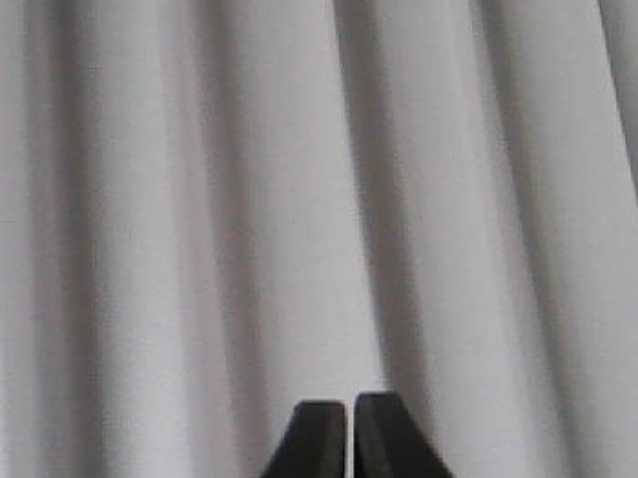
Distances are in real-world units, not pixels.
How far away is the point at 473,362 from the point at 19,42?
0.449 meters

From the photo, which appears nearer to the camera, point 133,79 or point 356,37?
point 133,79

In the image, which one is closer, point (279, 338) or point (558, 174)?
point (279, 338)

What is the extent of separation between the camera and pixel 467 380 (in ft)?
2.418

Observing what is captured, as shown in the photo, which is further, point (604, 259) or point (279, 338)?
point (604, 259)

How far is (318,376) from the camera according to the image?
716mm

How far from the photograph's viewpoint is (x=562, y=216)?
30.60 inches

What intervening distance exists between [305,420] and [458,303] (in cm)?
64.9

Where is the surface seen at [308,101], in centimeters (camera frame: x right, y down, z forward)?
(-0.8, -11.5, 74.7)

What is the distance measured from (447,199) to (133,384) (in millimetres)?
295

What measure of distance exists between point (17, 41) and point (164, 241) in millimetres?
201

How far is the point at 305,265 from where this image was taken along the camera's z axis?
0.729 meters

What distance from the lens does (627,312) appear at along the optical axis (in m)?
0.765

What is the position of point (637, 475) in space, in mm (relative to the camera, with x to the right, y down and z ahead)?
(271, 201, 753)

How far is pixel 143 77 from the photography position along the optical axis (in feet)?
2.384

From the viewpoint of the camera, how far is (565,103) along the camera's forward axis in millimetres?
786

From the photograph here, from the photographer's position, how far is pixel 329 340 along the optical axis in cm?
72.0

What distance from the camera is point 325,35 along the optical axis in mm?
753

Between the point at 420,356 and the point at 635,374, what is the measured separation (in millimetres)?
190

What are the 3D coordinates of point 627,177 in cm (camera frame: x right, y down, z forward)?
(27.3, -5.4, 77.7)

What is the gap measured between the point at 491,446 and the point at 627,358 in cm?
14.5
